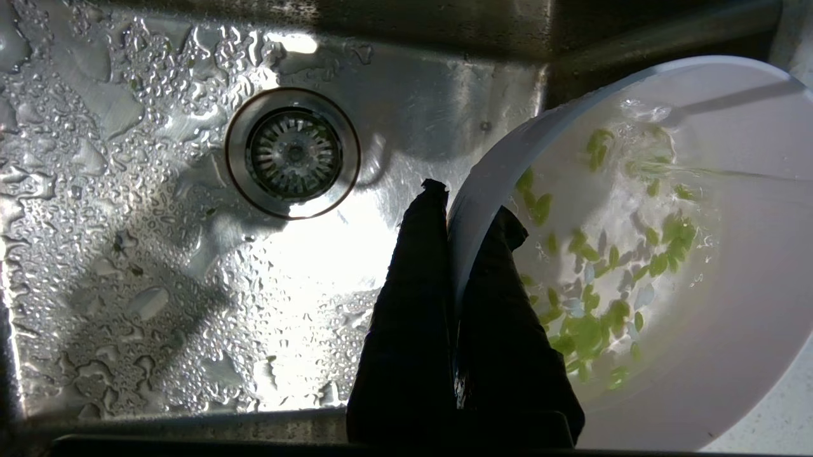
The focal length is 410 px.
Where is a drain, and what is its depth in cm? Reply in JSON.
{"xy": [292, 143], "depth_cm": 38.5}
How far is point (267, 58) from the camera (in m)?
0.355
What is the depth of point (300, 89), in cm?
37.0
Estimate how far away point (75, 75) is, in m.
0.321
